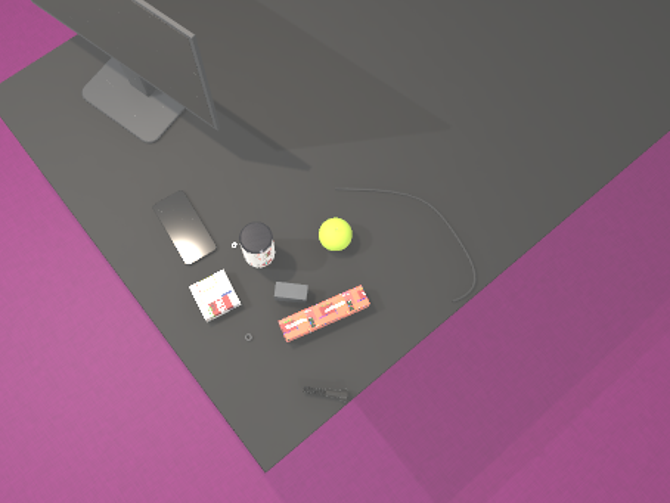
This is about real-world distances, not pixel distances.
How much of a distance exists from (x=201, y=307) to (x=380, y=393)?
0.79 m

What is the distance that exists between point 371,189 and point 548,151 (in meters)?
0.42

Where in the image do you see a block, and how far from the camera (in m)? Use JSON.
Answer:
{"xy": [291, 292], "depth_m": 1.235}

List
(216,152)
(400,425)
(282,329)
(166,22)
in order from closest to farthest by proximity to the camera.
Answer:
(166,22) < (282,329) < (216,152) < (400,425)

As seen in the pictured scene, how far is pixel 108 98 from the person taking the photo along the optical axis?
1358mm

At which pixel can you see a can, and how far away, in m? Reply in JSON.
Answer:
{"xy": [257, 244], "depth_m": 1.174}

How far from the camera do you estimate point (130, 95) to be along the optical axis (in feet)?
4.47

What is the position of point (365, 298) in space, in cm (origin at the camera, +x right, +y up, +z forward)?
(6.2, -9.7, 124.6)

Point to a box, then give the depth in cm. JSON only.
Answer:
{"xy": [214, 295], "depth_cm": 123.5}

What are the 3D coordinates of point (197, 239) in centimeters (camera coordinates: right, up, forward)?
(-29.6, 2.5, 128.6)

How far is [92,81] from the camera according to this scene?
1366 millimetres

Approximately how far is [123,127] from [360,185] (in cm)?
55.3

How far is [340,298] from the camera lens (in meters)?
1.24

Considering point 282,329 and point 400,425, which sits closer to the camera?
point 282,329

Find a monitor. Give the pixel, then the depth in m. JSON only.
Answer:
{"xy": [106, 28], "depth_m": 1.119}

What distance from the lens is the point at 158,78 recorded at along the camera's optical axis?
1.18 metres

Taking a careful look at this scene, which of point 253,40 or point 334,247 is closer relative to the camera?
point 334,247

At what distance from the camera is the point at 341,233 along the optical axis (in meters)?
1.25

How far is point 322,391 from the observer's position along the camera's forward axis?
121.1 centimetres

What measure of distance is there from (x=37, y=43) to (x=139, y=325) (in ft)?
3.52

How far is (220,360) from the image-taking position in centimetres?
123.1
